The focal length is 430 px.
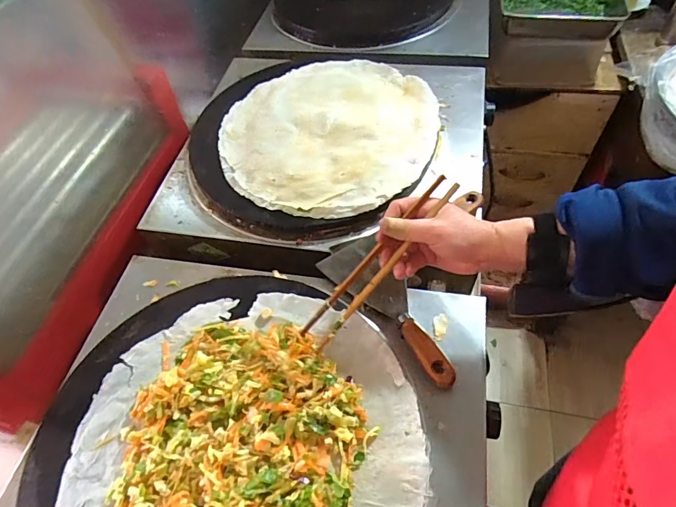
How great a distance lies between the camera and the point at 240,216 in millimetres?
610

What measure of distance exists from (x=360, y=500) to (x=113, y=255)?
557mm

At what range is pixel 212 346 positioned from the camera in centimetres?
49.0

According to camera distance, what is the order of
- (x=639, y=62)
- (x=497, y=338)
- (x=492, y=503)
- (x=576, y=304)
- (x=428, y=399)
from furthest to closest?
(x=497, y=338) > (x=492, y=503) > (x=639, y=62) > (x=428, y=399) > (x=576, y=304)

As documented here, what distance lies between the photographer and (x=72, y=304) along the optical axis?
66.7cm

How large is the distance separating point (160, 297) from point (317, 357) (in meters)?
0.25

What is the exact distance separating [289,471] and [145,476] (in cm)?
13.7

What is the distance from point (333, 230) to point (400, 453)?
0.954 ft

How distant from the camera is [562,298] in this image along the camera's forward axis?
0.42 m

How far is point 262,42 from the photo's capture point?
90.6 cm

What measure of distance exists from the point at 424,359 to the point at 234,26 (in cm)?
90.3

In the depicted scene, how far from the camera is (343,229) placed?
587mm

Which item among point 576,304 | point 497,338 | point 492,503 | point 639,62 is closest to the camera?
point 576,304

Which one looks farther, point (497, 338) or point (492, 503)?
point (497, 338)

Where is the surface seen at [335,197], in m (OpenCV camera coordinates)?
(-0.004, -0.077, 0.588)

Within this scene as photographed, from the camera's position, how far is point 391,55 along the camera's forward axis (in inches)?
32.21

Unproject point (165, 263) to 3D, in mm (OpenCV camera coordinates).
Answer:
(-242, 14, 603)

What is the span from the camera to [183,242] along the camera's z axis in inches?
24.79

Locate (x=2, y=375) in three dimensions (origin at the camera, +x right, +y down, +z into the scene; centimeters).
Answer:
(-41.8, 15.1, 53.6)

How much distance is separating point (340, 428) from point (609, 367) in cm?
111.2

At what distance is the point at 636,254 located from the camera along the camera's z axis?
1.213ft

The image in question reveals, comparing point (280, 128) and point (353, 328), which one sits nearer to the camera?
point (353, 328)

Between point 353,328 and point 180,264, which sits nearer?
point 353,328
